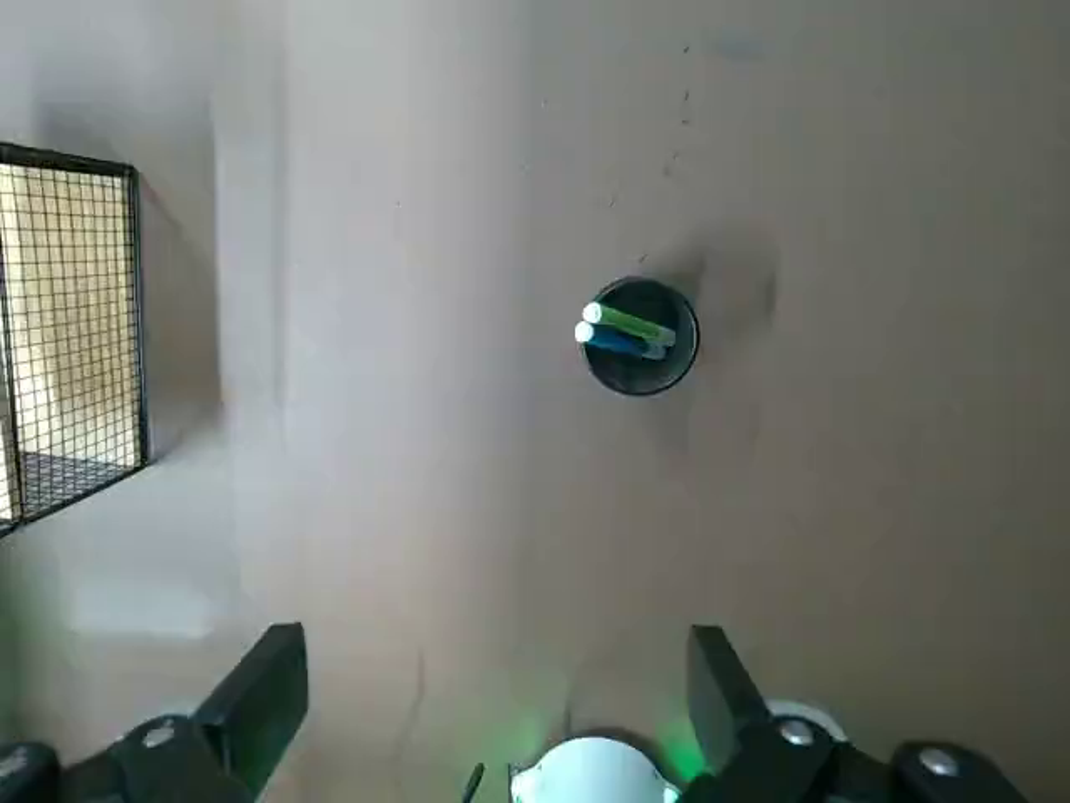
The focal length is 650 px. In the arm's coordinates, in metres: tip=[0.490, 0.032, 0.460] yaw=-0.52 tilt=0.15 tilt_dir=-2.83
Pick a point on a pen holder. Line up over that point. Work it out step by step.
Pen holder: pixel (687, 355)
Where the gripper would land: (579, 352)
Error right in the image ≈ 0.091 m
Error up in the image ≈ 0.007 m
Image right, in the arm's axes = (cos(yaw), sin(yaw)) = (cos(-0.52), sin(-0.52)) = (0.868, -0.497)
Image up, in the arm's axes = (-sin(yaw), cos(yaw)) = (0.497, 0.868)
Move = error right × image right + error up × image up = 0.091 × (0.868, -0.497) + 0.007 × (0.497, 0.868) = (0.082, -0.039) m
New position = tip + move = (0.490, 0.032) + (0.082, -0.039) = (0.572, -0.007) m
Length of the move = √(0.082² + (-0.039)²) = 0.091 m
Lined up to begin with (within 0.02 m)? 0.091 ≥ 0.02, so no
